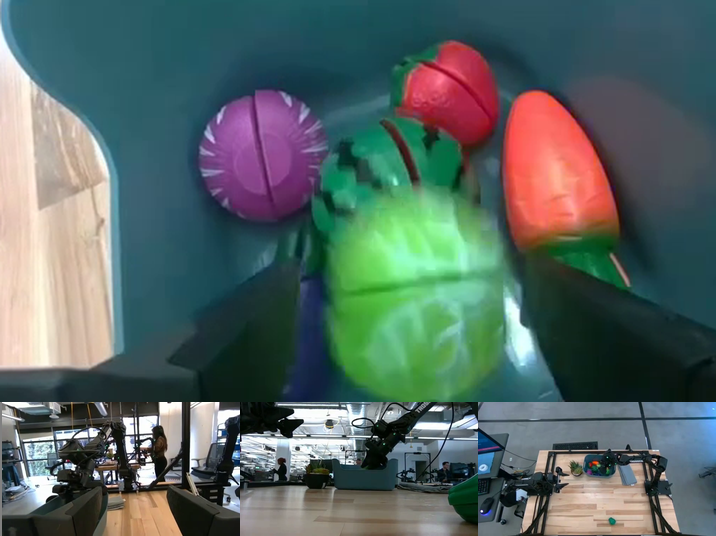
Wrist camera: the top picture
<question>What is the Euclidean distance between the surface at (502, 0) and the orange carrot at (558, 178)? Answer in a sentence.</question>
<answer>My estimate is 0.072 m.</answer>
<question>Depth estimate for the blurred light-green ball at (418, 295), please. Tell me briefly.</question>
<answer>Approximately 0.104 m.</answer>
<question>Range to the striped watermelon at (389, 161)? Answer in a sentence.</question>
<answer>The camera is 0.149 m from the striped watermelon at (389, 161).</answer>
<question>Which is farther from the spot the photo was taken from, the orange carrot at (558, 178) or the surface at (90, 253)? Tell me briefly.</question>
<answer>Farther: the surface at (90, 253)</answer>
